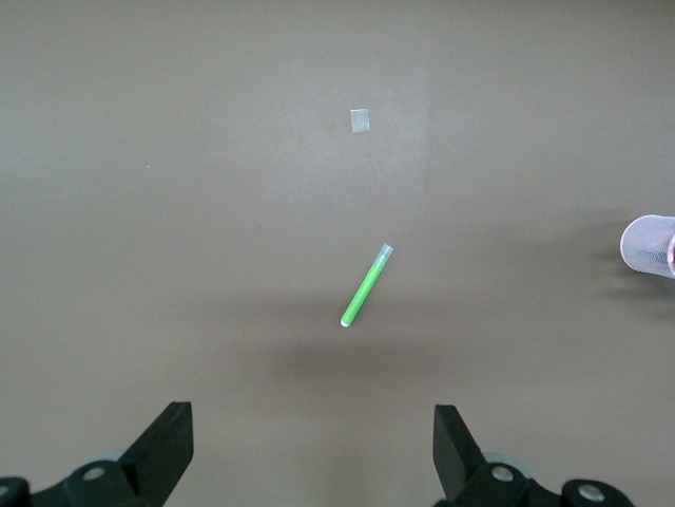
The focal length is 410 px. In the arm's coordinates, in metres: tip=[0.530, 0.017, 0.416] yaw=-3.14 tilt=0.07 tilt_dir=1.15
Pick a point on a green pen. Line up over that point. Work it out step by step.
Green pen: at (371, 277)
Spot straight below the gripper: (342, 255)
Offset right in the image ≈ 0.041 m
Offset up in the image ≈ -0.030 m
Image right, in the arm's axes = (cos(yaw), sin(yaw)) = (cos(-3.14), sin(-3.14)) = (-1.000, -0.002)
Image up, in the arm's axes = (-sin(yaw), cos(yaw)) = (0.002, -1.000)
Move = offset right * image right + offset up * image up = 0.041 * (-1.000, -0.002) + (-0.030) * (0.002, -1.000) = (-0.041, 0.030) m
New position = tip + move = (0.530, 0.017) + (-0.041, 0.030) = (0.489, 0.047) m
Length of the move = sqrt((-0.041)^2 + 0.030^2) = 0.051 m
Lined up before moving (within 0.02 m)? 0.051 >= 0.02, so no
